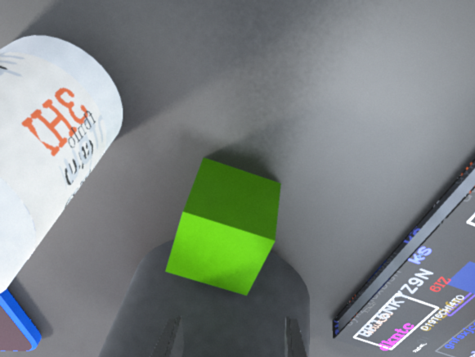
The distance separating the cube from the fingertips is 3.2 cm.
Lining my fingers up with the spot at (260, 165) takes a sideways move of 0.7 cm to the right.
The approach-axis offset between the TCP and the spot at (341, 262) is 5.5 cm.
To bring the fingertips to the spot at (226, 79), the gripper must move 0.3 cm to the left, 7.0 cm up and 3.6 cm forward.
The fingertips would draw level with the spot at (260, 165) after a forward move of 4.4 cm.
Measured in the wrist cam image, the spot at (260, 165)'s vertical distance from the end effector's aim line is 3.8 cm up.
